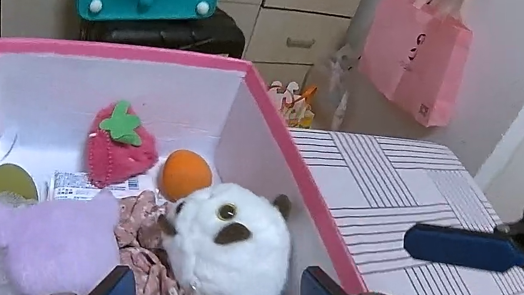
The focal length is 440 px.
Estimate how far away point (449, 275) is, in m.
0.376
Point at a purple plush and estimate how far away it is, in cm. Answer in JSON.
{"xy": [60, 246], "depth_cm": 20.4}
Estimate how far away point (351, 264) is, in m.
0.212
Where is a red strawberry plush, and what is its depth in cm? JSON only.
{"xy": [122, 148], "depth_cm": 31.1}
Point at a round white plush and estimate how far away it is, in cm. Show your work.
Position in the image: (236, 281)
Edge pixels: (187, 288), (275, 208)
Size in pixels = √((275 - 187)² + (288 - 208)²) = 119 px
Actual size ≈ 6.7 cm
Depth = focal length · actual size / size in pixels = 440 · 6.7 / 119 = 24.8 cm
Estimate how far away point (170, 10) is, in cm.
84.9
